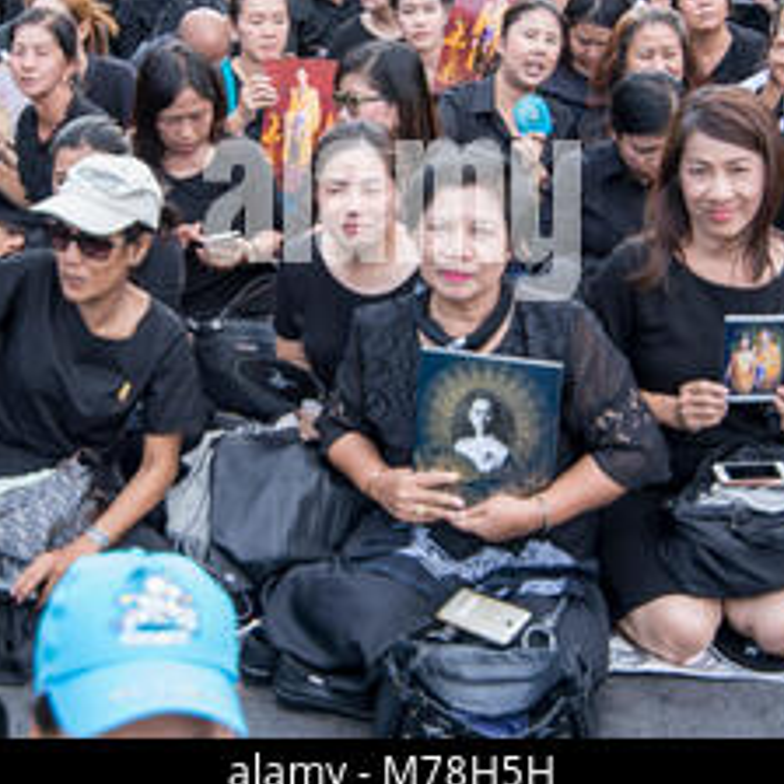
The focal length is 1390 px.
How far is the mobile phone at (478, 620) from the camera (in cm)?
328.5
